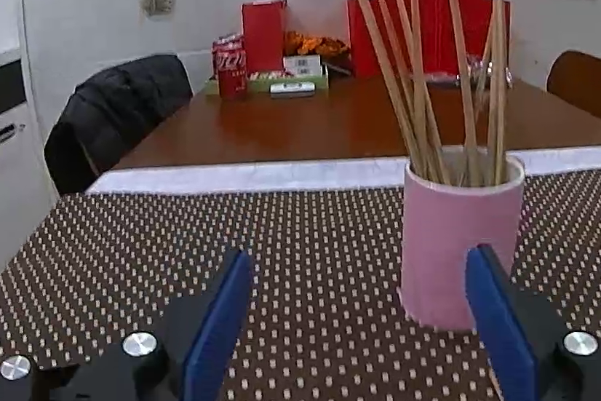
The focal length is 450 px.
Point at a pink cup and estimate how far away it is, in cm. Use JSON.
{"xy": [447, 219], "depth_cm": 26.5}
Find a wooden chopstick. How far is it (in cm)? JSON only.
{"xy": [471, 163], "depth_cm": 31.4}
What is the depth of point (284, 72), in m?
1.084
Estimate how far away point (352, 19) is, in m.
1.121
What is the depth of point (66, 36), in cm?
118.6
